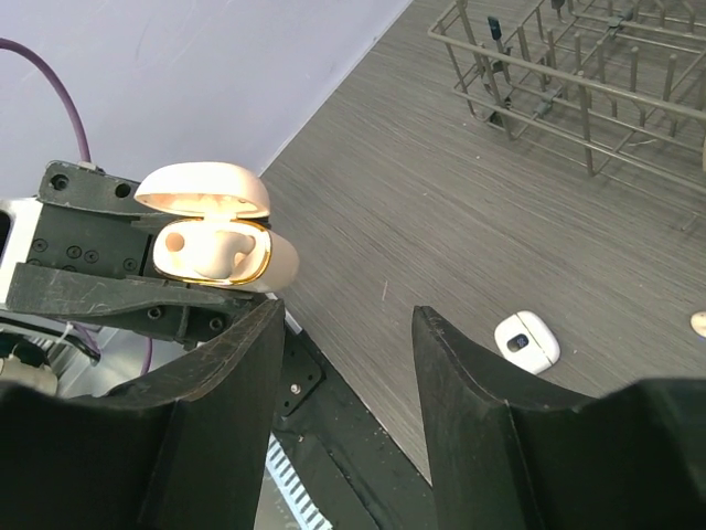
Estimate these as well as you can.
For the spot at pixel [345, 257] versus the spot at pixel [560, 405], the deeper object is the spot at pixel [345, 257].
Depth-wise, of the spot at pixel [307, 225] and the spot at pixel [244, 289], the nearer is the spot at pixel [244, 289].
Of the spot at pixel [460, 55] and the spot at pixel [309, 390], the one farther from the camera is the spot at pixel [460, 55].
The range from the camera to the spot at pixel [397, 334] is 45.4 centimetres.
